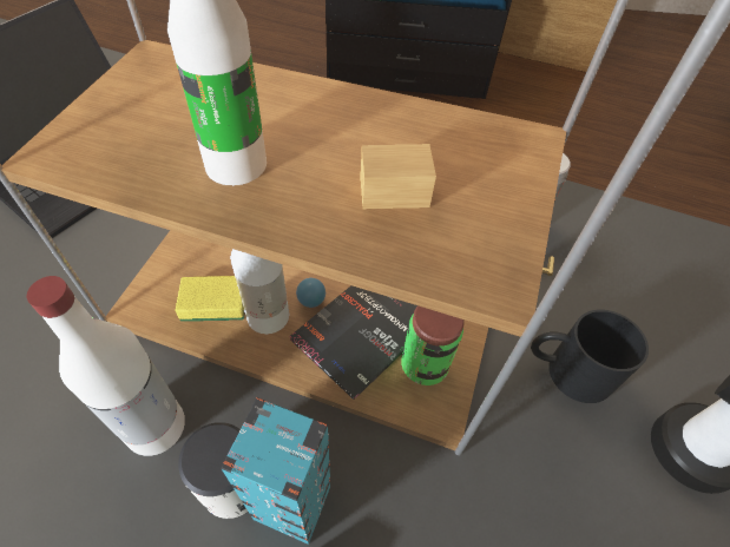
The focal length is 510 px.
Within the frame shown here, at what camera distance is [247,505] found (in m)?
0.512

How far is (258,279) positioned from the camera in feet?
1.974

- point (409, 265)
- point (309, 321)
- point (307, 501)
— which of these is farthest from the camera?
point (309, 321)

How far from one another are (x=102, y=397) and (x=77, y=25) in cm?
78.4

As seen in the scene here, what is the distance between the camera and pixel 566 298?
0.780 meters

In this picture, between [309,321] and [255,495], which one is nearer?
[255,495]

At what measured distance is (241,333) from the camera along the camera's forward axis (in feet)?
2.305

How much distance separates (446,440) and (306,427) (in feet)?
0.828

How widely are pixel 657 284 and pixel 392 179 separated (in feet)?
1.837

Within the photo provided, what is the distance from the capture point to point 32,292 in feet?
1.284

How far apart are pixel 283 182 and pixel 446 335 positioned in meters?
0.248

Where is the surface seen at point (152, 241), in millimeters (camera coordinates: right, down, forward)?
(-344, -53, 812)

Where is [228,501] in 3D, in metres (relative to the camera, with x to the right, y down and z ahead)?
(-0.140, 0.233, 0.517)

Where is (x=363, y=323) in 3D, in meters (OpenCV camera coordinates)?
(-0.002, 0.069, 0.710)

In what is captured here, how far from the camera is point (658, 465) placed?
0.641 meters

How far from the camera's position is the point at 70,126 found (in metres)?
0.520

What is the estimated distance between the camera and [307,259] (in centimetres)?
42.8

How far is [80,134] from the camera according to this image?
0.513 meters

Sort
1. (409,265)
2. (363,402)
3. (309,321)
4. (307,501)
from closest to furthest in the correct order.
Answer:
(409,265) → (307,501) → (363,402) → (309,321)

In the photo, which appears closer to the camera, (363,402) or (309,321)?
(363,402)

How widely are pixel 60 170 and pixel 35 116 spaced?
0.556m

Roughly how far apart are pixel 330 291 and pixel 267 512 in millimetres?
329
